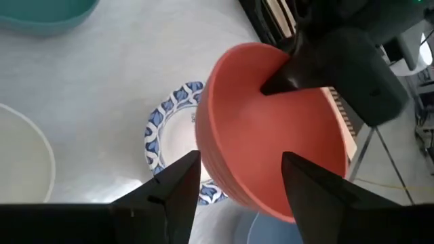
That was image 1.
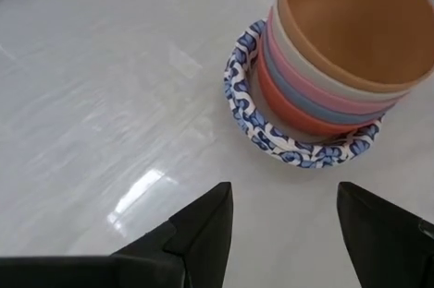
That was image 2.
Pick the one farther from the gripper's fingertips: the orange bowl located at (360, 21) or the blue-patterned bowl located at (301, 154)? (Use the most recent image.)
The orange bowl
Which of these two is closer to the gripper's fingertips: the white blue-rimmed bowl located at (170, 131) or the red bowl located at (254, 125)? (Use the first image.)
The red bowl
